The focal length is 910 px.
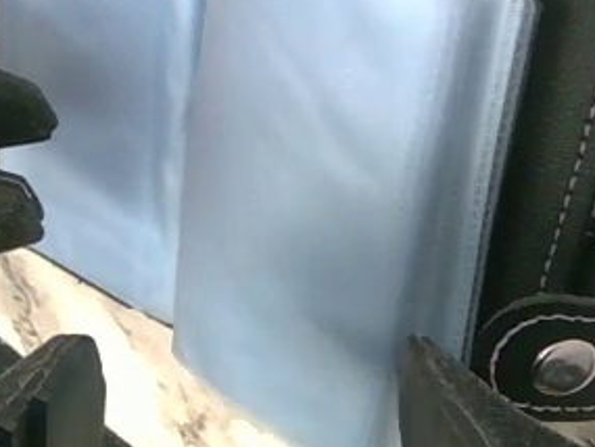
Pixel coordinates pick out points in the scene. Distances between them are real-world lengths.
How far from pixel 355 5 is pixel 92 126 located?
84 mm

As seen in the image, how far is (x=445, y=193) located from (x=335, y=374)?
42mm

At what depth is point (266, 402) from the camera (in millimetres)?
180

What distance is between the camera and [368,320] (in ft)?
0.514

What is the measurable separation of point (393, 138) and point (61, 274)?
0.132m

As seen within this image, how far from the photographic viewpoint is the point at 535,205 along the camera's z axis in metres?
0.147

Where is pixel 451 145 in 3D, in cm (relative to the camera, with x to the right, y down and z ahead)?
(2.4, -1.2, 14.1)

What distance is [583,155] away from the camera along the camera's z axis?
0.141 meters

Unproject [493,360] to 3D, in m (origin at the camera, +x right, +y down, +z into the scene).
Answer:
(0.030, 0.021, 0.139)

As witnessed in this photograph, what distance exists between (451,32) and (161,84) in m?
0.074

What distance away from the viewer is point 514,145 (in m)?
0.143

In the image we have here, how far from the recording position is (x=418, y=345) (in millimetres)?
135

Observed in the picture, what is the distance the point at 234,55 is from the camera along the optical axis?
16.3 cm

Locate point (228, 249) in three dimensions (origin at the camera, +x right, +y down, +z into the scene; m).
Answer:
(-0.013, 0.005, 0.174)

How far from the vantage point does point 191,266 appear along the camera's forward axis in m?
0.184

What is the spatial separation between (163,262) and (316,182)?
6.2 centimetres

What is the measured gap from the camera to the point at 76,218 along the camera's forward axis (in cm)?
21.9
